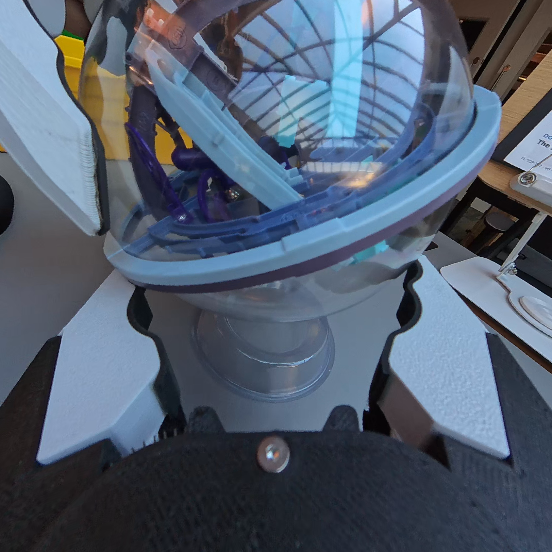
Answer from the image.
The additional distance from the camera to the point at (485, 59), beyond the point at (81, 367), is 333 centimeters.
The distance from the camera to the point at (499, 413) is 6 centimeters.
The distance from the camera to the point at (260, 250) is 6 centimeters.
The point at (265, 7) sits 6 centimeters from the camera.
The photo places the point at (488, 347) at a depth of 8 centimeters.
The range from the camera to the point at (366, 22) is 6 centimeters.
